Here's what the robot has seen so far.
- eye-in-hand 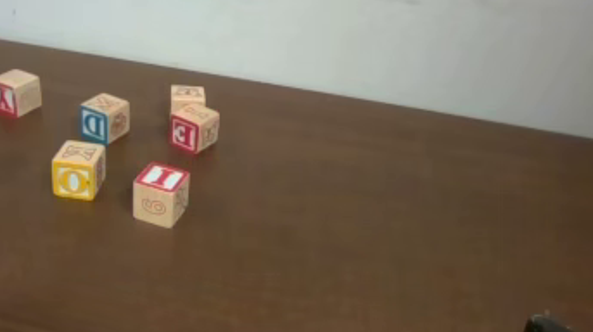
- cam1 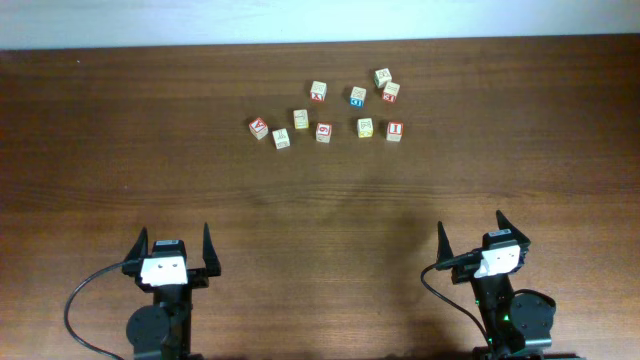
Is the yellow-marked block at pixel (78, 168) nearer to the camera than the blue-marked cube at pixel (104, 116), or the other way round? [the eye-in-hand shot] It looks like the yellow-marked block is nearer.
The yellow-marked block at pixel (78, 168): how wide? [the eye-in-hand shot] About 3.6 cm.
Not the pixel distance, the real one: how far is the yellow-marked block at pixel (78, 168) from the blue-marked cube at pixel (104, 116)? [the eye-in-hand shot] That's roughly 7.9 cm.
